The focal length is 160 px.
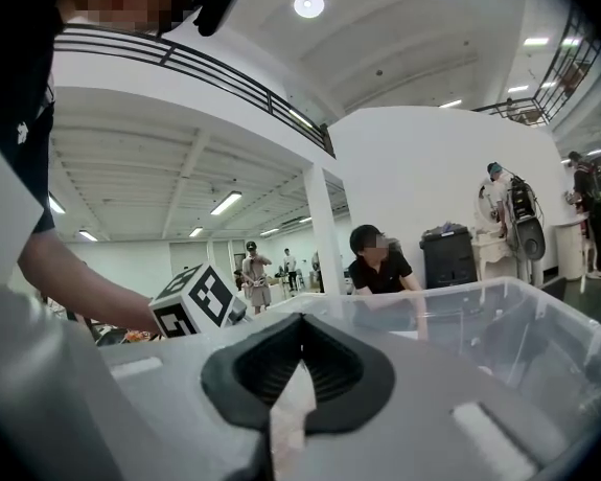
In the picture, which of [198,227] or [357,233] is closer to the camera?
[357,233]

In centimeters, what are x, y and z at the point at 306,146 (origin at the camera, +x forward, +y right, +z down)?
(213.0, 9.2, -138.5)

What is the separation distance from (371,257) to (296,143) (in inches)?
71.22

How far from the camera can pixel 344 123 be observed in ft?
9.121

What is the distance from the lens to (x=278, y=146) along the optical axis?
1.710 m

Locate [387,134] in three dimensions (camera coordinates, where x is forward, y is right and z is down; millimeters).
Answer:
(2278, 1542, -1885)

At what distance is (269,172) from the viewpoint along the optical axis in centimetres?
268.6

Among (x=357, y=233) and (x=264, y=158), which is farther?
(x=264, y=158)

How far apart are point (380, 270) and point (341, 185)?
2518mm

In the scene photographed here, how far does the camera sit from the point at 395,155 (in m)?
2.232

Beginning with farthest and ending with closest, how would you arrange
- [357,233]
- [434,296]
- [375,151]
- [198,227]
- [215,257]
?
1. [215,257]
2. [198,227]
3. [375,151]
4. [357,233]
5. [434,296]

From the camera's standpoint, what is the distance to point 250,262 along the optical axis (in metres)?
2.815

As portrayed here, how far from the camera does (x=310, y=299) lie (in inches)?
20.57

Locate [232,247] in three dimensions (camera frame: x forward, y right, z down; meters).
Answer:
(5.916, -2.667, 0.271)

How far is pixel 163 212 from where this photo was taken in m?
3.138

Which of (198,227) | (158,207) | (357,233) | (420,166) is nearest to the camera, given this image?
(357,233)

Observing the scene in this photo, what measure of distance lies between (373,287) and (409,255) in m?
1.686

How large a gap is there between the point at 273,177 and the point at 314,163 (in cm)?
102.0

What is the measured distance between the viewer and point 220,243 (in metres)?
5.879

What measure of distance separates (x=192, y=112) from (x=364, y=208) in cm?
269.1

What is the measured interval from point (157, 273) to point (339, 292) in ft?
19.747

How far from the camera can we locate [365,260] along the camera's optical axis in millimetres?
1003

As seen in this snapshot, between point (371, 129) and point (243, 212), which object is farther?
point (243, 212)
